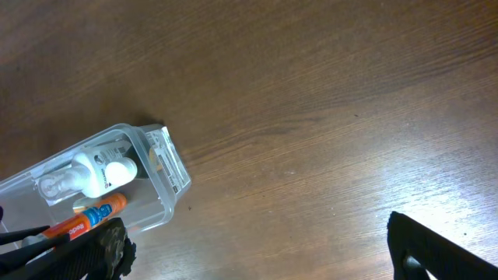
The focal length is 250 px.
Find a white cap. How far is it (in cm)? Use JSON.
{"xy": [121, 169], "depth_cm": 28.6}
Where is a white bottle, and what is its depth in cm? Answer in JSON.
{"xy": [85, 178], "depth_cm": 30.1}
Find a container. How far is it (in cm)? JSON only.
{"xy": [23, 201], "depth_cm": 47.1}
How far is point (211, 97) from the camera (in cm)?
37.0
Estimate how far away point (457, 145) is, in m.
0.33
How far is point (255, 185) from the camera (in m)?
0.39
